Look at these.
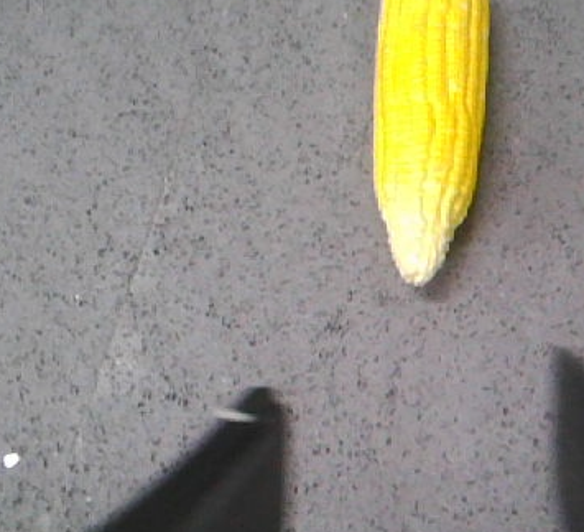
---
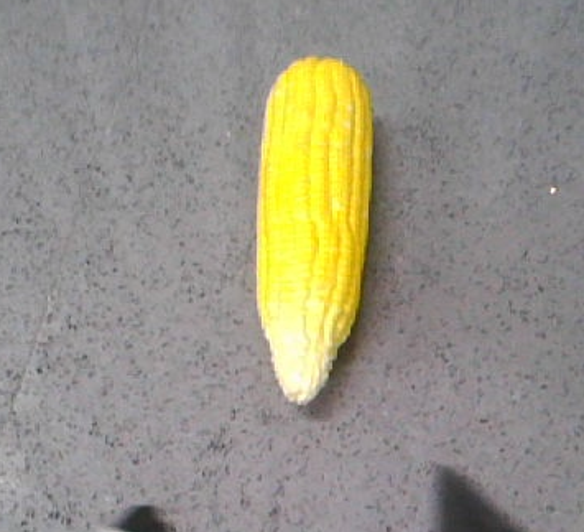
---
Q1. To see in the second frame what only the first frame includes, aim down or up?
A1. Down

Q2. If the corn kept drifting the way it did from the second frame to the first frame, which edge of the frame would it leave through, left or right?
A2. Right

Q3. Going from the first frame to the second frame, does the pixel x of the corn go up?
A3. No

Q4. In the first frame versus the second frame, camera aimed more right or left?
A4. Left

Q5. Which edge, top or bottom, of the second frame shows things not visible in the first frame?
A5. Top

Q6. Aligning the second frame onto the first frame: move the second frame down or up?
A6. Up

